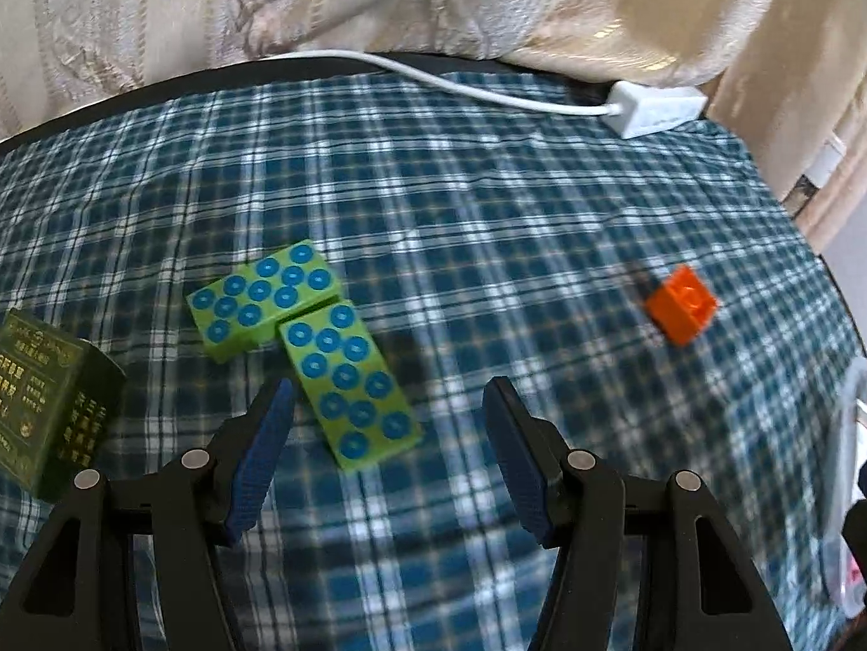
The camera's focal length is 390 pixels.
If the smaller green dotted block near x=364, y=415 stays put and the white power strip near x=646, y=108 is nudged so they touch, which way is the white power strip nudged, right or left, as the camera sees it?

left

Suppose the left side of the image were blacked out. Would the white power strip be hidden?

no

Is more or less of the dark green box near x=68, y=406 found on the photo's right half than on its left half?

less

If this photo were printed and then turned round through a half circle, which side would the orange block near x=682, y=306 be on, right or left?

left

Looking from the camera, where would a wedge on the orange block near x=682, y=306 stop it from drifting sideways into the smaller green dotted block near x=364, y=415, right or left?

left

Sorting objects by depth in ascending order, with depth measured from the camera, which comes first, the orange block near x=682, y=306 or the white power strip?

the orange block

